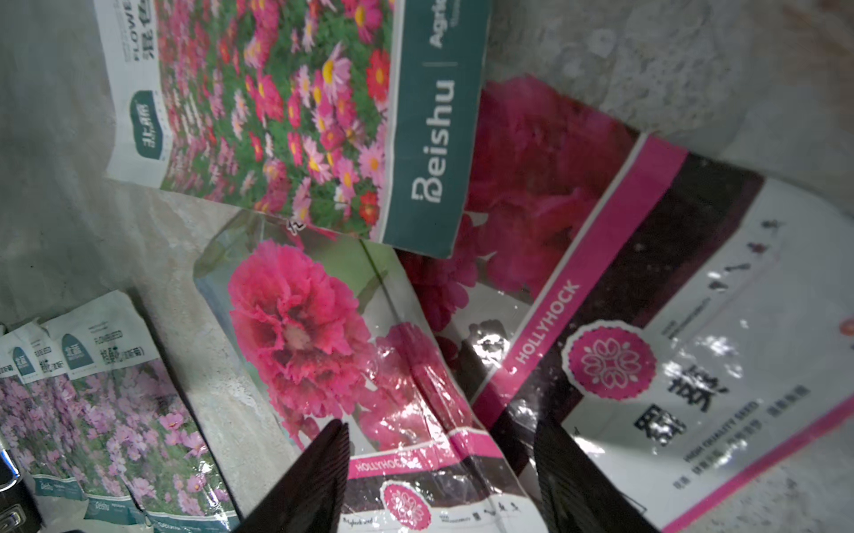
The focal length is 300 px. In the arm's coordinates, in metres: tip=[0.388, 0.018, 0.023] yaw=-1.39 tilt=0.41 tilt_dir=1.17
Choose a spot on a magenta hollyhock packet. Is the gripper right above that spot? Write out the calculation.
Magenta hollyhock packet: pixel (309, 295)
Spot straight below the gripper: (448, 408)
Gap right in the image ≈ -0.056 m
Gap up in the image ≈ 0.034 m
Image right, in the arm's axes = (cos(yaw), sin(yaw)) = (cos(-1.39), sin(-1.39)) = (0.180, -0.984)
Image up, in the arm's axes = (-sin(yaw), cos(yaw)) = (0.984, 0.180)
Move = gap right × image right + gap up × image up = -0.056 × (0.180, -0.984) + 0.034 × (0.984, 0.180) = (0.023, 0.061) m
Target = tip + move = (0.388, 0.018) + (0.023, 0.061) = (0.411, 0.079) m
Distance to move = √(0.023² + 0.061²) = 0.065 m
Lined up (within 0.02 m)? 0.065 ≥ 0.02, so no
